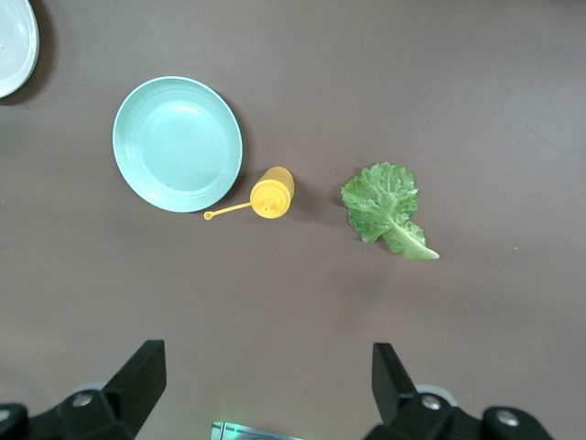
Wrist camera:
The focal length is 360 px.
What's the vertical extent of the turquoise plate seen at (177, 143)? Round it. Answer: I'd say 2 cm.
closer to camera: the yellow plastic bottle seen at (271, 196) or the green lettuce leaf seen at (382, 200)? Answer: The yellow plastic bottle is closer to the camera.
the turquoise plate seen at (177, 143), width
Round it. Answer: I'd say 20 cm.
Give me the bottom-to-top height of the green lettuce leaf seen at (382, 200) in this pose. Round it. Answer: Its top is 4 cm up.
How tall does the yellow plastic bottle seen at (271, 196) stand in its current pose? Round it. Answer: It stands 15 cm high.
